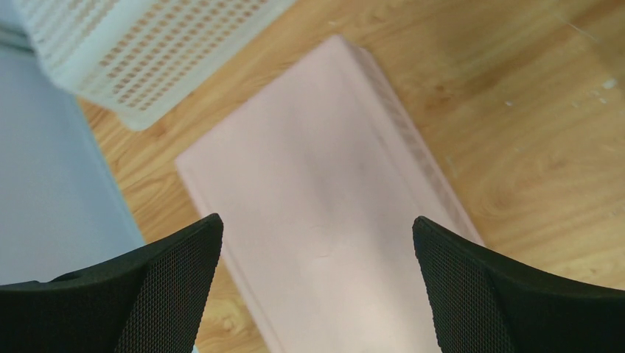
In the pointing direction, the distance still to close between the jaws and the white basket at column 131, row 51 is twenty-two centimetres.
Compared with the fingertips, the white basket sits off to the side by nineteen centimetres left.
